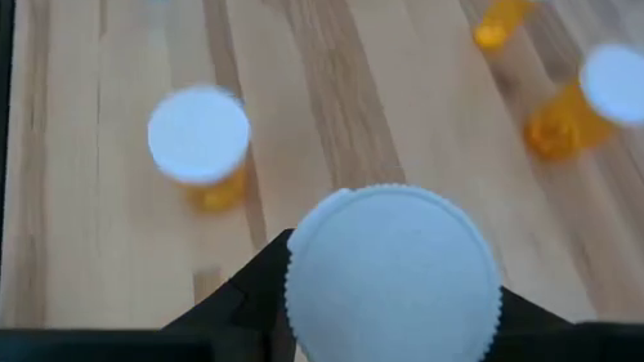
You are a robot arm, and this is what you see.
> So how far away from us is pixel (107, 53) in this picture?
26.6 cm.
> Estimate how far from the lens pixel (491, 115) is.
28.9 cm.
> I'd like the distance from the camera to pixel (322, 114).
27.2 cm.
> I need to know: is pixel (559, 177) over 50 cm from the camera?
Nope.
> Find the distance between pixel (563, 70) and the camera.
31.4 cm.
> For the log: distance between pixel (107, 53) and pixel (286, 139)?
13.3 cm.
